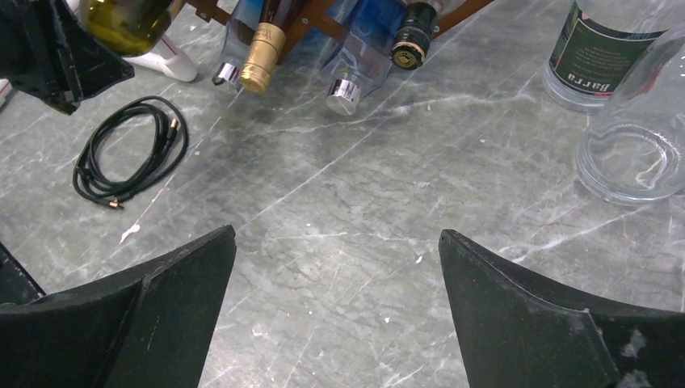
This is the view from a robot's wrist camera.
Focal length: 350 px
fingertips to the dark brown wooden wine rack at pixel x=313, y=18 along approach axis = 33.7 cm
L/R offset from the jaws to the blue bottle at pixel x=358, y=65 = Right by 1.4 cm
gripper lateral delta to the dark brown wooden wine rack = Left by 3.8 cm
hand lateral shift for the dark bottle at pixel x=253, y=84 = Left by 8.8 cm
the blue bottle at pixel x=358, y=65 approach-axis distance ahead of gripper = 25.1 cm
